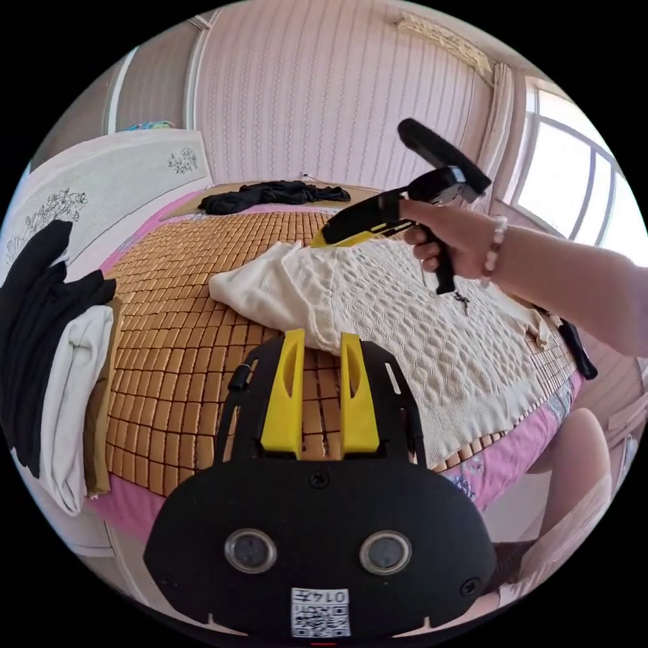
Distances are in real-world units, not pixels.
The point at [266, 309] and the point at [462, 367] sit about 0.32 m from each other.
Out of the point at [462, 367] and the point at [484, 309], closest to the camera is the point at [462, 367].
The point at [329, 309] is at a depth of 0.28 m.
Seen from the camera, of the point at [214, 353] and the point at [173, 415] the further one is the point at [214, 353].
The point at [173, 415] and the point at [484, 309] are 0.66 m apart.
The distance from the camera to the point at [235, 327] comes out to 0.28 m.
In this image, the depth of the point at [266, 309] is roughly 0.27 m.
